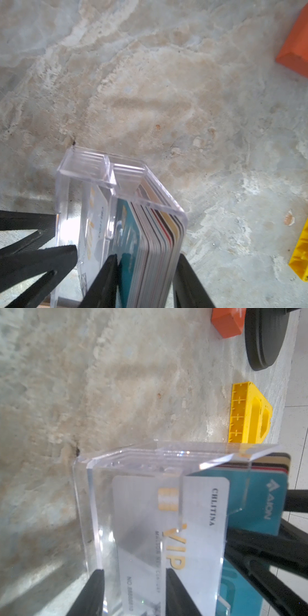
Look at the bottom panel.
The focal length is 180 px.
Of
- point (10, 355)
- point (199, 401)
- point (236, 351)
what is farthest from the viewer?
point (236, 351)

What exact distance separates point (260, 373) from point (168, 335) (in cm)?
22.1

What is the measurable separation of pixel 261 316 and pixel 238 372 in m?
0.06

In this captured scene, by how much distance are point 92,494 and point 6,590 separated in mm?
48

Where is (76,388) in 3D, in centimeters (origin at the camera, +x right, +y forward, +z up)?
(-3.4, 7.7, 3.0)

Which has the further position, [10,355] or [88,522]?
[88,522]

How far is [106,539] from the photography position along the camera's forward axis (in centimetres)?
9.4

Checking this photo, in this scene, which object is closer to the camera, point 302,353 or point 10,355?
point 10,355

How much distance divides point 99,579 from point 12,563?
37 millimetres

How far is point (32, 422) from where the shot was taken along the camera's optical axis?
65 millimetres

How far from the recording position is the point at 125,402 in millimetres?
100

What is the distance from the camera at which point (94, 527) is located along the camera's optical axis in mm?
89

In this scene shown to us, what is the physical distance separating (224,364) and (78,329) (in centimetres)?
15.5

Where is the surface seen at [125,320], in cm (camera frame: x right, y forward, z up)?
(-1.5, 9.3, 6.6)

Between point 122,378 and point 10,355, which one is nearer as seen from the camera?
point 10,355

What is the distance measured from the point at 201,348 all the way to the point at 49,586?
178 millimetres

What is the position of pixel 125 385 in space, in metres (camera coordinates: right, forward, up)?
(-0.016, 0.098, 0.038)

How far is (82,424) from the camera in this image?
81 millimetres

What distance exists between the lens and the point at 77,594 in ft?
0.29

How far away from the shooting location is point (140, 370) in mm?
106

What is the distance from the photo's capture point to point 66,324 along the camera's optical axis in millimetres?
71

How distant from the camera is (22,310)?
0.06m

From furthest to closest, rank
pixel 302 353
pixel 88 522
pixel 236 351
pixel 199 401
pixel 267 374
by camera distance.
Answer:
pixel 302 353
pixel 267 374
pixel 236 351
pixel 199 401
pixel 88 522
